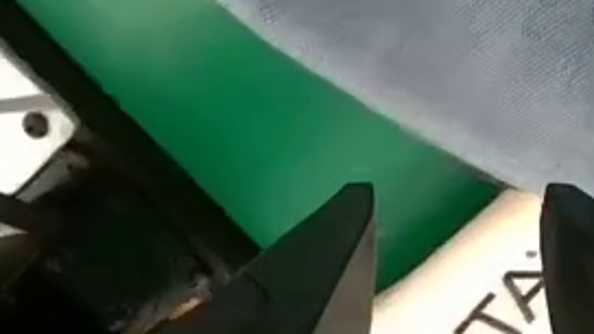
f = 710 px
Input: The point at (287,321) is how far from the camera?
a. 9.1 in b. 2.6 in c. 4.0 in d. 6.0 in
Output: b. 2.6 in
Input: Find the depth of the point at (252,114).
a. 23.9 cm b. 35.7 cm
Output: a. 23.9 cm
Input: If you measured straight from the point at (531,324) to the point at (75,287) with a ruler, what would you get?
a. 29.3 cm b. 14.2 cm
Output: b. 14.2 cm
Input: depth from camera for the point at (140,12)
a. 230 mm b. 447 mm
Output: a. 230 mm
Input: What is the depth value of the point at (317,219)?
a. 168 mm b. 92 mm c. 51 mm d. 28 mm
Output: b. 92 mm
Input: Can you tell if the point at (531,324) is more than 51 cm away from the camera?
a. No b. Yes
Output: a. No
